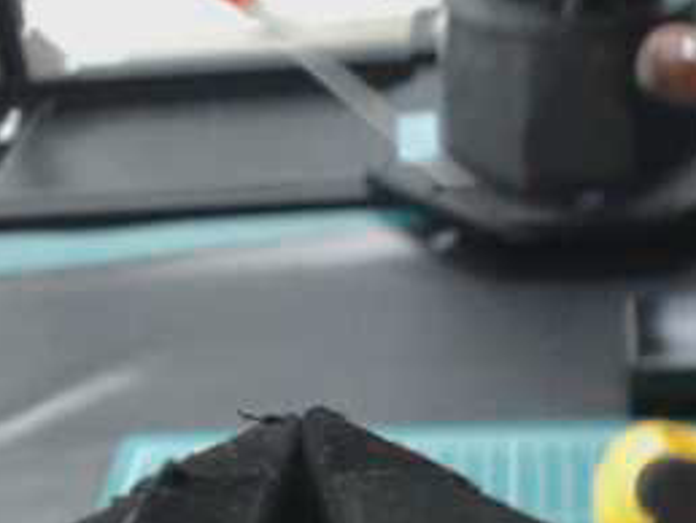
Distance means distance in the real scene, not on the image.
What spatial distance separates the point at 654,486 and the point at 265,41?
0.774m

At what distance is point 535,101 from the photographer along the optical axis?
2.389 ft

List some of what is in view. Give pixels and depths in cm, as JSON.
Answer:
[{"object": "counter", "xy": [41, 381], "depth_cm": 67.7}]

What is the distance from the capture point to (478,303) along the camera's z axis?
2.299ft

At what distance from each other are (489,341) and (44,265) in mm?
203

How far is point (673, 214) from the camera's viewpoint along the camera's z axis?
28.48 inches

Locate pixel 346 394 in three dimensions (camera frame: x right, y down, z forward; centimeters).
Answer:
(0.0, 5.0, 65.3)

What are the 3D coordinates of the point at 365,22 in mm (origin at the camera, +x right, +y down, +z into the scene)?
(10, -142, 1067)

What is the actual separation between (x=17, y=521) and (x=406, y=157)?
27.0cm

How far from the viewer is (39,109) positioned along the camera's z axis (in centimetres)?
90.3

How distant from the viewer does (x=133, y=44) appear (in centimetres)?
107.2

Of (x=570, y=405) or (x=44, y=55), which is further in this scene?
(x=44, y=55)

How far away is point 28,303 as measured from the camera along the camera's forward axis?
729 millimetres

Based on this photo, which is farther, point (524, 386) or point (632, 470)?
point (524, 386)

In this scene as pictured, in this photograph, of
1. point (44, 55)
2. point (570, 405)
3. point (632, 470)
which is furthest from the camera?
point (44, 55)

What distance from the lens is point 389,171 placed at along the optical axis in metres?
0.776

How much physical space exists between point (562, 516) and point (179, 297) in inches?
8.31

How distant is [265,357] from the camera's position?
68.0 centimetres
